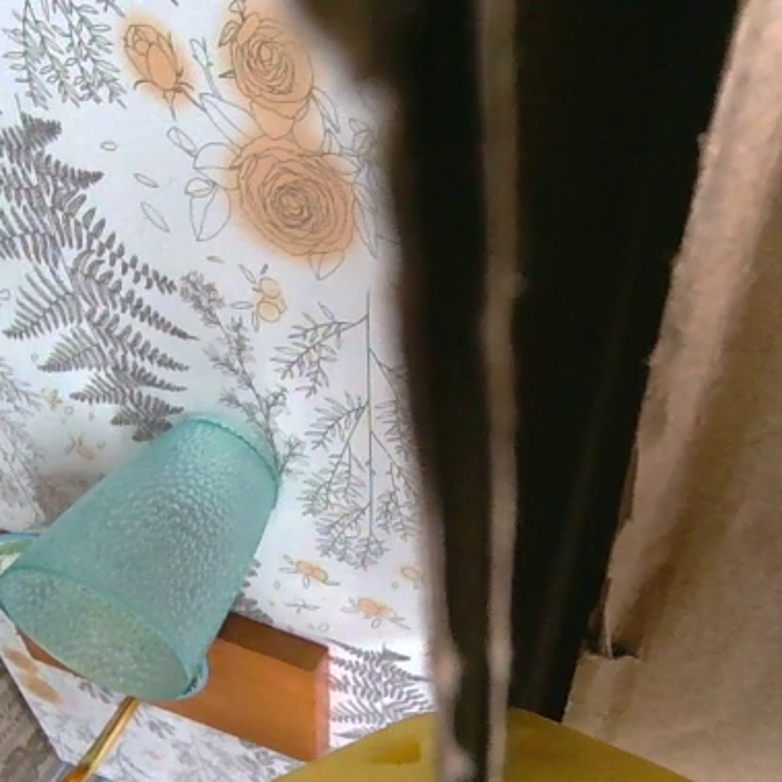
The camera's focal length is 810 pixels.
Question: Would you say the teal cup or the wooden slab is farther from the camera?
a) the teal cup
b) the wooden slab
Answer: b) the wooden slab

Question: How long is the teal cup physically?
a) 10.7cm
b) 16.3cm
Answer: a) 10.7cm

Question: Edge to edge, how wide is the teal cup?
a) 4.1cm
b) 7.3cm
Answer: b) 7.3cm

